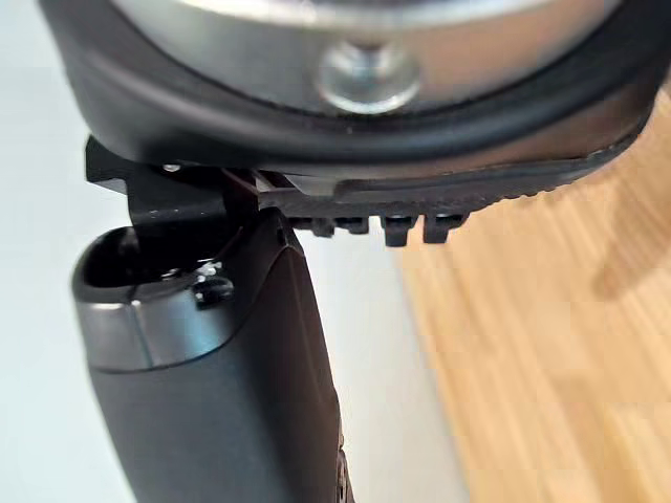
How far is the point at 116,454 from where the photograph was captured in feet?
0.198

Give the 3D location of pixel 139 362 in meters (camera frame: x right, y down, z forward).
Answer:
(-0.033, 0.017, 0.052)

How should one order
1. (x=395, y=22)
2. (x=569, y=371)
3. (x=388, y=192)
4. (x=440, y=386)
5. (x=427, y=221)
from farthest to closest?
(x=440, y=386), (x=569, y=371), (x=427, y=221), (x=388, y=192), (x=395, y=22)

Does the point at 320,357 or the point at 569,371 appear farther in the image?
the point at 569,371

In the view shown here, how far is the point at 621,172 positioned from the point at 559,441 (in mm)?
247

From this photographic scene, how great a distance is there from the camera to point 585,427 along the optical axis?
0.270m

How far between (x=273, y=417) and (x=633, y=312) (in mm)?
274

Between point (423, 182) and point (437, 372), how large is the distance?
0.503 m

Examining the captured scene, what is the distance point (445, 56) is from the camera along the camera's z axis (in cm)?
4.4

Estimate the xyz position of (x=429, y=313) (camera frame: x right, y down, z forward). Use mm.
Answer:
(139, 93, 505)

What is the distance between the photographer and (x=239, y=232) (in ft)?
0.199

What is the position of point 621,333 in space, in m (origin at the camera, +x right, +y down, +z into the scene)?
(0.206, 0.058, 0.233)

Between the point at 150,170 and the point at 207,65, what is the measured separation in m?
0.027

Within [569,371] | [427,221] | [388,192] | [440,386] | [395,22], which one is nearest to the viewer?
[395,22]

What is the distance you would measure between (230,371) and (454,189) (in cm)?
5.7

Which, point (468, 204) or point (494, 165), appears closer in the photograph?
point (494, 165)

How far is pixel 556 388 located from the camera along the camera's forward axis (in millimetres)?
293

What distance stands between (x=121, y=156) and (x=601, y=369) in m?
0.331

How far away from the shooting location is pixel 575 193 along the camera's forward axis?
0.248m

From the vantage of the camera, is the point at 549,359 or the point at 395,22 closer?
the point at 395,22

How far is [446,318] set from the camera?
462 millimetres

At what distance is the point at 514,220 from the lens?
30.8 centimetres

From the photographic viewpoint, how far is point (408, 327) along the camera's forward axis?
1.792 feet
